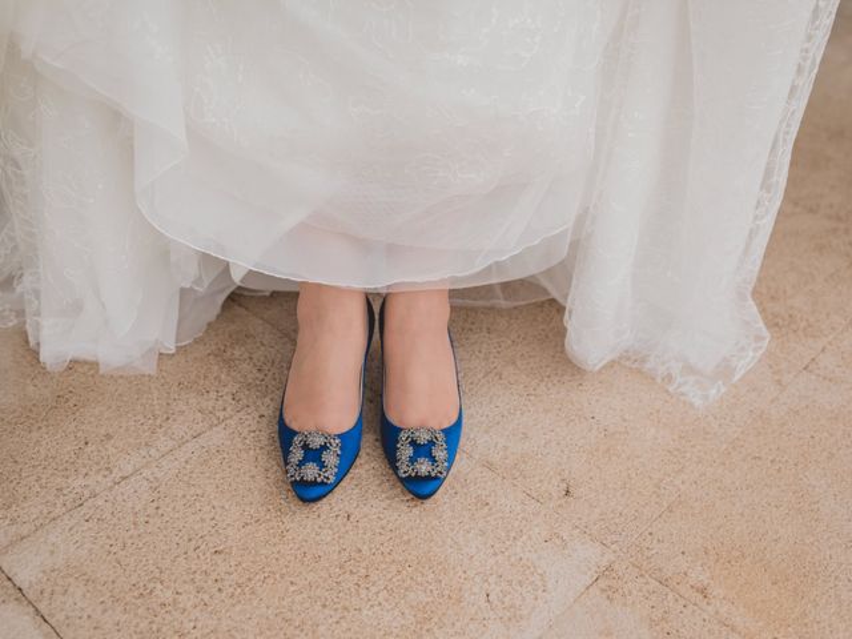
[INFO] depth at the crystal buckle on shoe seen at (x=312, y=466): 3.9 feet
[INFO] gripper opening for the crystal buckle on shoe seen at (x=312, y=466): 0.2 feet
